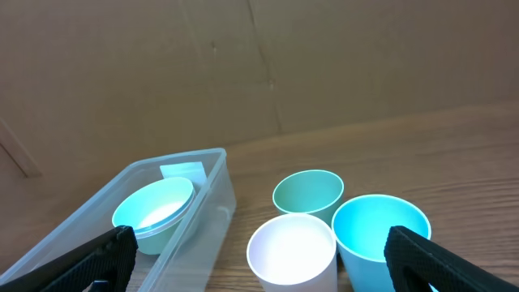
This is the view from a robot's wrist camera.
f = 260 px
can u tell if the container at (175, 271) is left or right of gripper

The container at (175, 271) lies to the gripper's left.

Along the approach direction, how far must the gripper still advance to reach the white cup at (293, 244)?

Along the tool axis, the white cup at (293, 244) sits beyond the tool tip by 10.6 cm.

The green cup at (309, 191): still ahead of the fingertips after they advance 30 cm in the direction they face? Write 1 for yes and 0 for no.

0

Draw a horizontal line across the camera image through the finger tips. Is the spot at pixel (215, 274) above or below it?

In the camera image, the spot at pixel (215, 274) is below the finger tips.

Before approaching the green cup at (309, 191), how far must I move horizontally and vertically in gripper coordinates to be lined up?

In the tool frame, pointing the fingers straight at the green cup at (309, 191) calls for a shift of 6.3 cm right and 11.7 cm down.

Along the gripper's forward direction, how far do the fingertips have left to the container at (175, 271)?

The approach depth from the fingertips to the container at (175, 271) is about 10.4 cm.

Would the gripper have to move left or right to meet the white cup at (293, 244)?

Horizontally, the white cup at (293, 244) is offset from the gripper to the right.

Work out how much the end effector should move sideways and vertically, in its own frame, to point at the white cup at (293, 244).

The sideways and vertical offset from the gripper's axis to the white cup at (293, 244) is 3.2 cm right and 10.8 cm down.

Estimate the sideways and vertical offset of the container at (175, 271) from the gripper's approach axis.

The in-plane displacement from the gripper axis to the container at (175, 271) amounts to 7.8 cm left and 14.2 cm down.

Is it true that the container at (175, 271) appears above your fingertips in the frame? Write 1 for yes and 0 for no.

0.

